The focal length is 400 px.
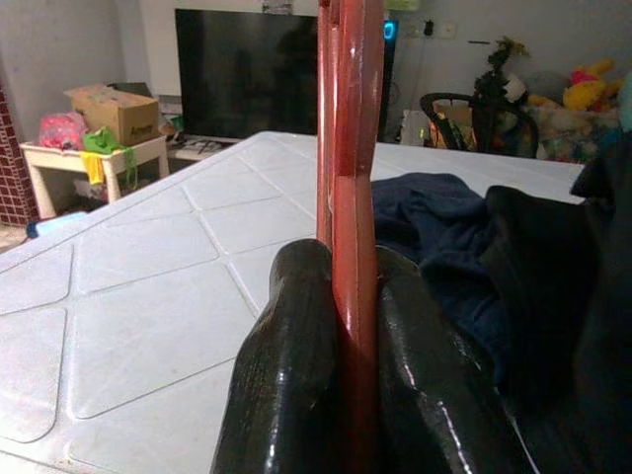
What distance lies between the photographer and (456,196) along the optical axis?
0.466 m

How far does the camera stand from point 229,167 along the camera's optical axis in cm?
60.7

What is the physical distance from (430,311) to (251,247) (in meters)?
0.316

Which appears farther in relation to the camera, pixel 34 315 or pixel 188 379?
pixel 34 315

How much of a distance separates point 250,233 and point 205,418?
21.9 centimetres

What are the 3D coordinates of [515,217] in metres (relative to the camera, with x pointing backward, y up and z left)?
(-0.240, 0.010, -0.117)

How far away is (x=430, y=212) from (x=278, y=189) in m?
0.246

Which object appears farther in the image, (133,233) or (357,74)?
(133,233)

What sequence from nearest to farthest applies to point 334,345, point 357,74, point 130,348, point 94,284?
point 334,345, point 357,74, point 130,348, point 94,284

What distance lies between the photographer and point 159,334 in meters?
0.253

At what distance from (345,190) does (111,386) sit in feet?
0.645

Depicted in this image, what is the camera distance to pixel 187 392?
0.697 ft

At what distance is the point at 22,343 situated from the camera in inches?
9.33

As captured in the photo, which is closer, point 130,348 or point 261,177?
point 130,348

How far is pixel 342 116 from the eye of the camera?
0.083 metres

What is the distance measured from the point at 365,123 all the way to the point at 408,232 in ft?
0.825

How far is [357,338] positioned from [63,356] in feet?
0.754

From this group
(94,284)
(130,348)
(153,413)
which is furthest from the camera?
(94,284)

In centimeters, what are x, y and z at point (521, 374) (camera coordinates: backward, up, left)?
(-19.1, -6.7, -9.6)

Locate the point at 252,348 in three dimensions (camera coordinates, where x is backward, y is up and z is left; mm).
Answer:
(-62, -17, 10)

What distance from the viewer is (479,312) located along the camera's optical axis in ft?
0.681

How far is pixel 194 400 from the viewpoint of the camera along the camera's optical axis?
20.8 cm

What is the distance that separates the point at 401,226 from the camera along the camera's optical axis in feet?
1.082
